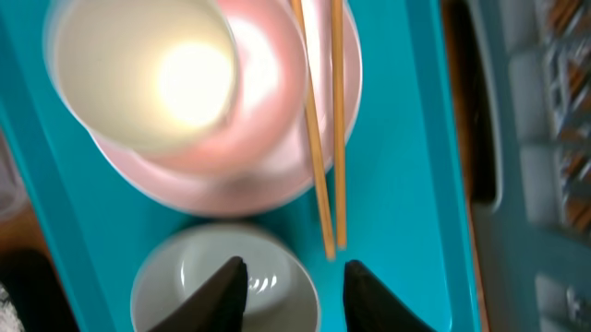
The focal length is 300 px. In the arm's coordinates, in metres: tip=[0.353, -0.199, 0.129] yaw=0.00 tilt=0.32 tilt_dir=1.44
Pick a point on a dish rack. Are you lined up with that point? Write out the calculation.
Dish rack: at (532, 222)
Where the gripper would land: (287, 192)
Offset right in the picture ≈ 0.151 m
Offset up in the picture ≈ -0.012 m
Picture right, in the arm's axes = (cos(yaw), sin(yaw)) = (cos(0.00), sin(0.00)) = (1.000, 0.000)
Picture up, in the arm's axes = (-sin(yaw), cos(yaw)) = (0.000, 1.000)
Move = offset right × picture right + offset up × picture up = 0.151 × (1.000, 0.000) + (-0.012) × (0.000, 1.000) = (0.151, -0.012) m
Target = tip + move = (0.353, -0.199) + (0.151, -0.012) = (0.504, -0.211) m
Length of the move = √(0.151² + (-0.012)²) = 0.151 m
Lined up (within 0.02 m)? 0.151 ≥ 0.02, so no
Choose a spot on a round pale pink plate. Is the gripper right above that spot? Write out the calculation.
Round pale pink plate: at (255, 193)
Where the gripper would land: (287, 192)
Offset right in the picture ≈ -0.023 m
Offset up in the picture ≈ -0.002 m
Picture right, in the arm's axes = (cos(yaw), sin(yaw)) = (cos(0.00), sin(0.00)) = (1.000, 0.000)
Picture up, in the arm's axes = (-sin(yaw), cos(yaw)) = (0.000, 1.000)
Move = offset right × picture right + offset up × picture up = -0.023 × (1.000, 0.000) + (-0.002) × (0.000, 1.000) = (-0.023, -0.002) m
Target = tip + move = (0.353, -0.199) + (-0.023, -0.002) = (0.330, -0.201) m
Length of the move = √((-0.023)² + (-0.002)²) = 0.023 m
Lined up (within 0.02 m)? 0.023 ≥ 0.02, so no
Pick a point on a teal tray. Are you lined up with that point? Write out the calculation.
Teal tray: at (105, 224)
Where the gripper would land: (287, 192)
Offset right in the picture ≈ -0.138 m
Offset up in the picture ≈ -0.030 m
Picture right, in the arm's axes = (cos(yaw), sin(yaw)) = (cos(0.00), sin(0.00)) = (1.000, 0.000)
Picture up, in the arm's axes = (-sin(yaw), cos(yaw)) = (0.000, 1.000)
Move = offset right × picture right + offset up × picture up = -0.138 × (1.000, 0.000) + (-0.030) × (0.000, 1.000) = (-0.138, -0.030) m
Target = tip + move = (0.353, -0.199) + (-0.138, -0.030) = (0.215, -0.229) m
Length of the move = √((-0.138)² + (-0.030)²) = 0.141 m
Lined up (within 0.02 m)? 0.141 ≥ 0.02, so no
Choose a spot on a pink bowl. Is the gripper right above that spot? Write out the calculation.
Pink bowl: at (268, 109)
Where the gripper would land: (287, 192)
Offset right in the picture ≈ -0.014 m
Offset up in the picture ≈ 0.057 m
Picture right, in the arm's axes = (cos(yaw), sin(yaw)) = (cos(0.00), sin(0.00)) = (1.000, 0.000)
Picture up, in the arm's axes = (-sin(yaw), cos(yaw)) = (0.000, 1.000)
Move = offset right × picture right + offset up × picture up = -0.014 × (1.000, 0.000) + 0.057 × (0.000, 1.000) = (-0.014, 0.057) m
Target = tip + move = (0.353, -0.199) + (-0.014, 0.057) = (0.339, -0.142) m
Length of the move = √((-0.014)² + 0.057²) = 0.059 m
Lined up (within 0.02 m)? 0.059 ≥ 0.02, so no
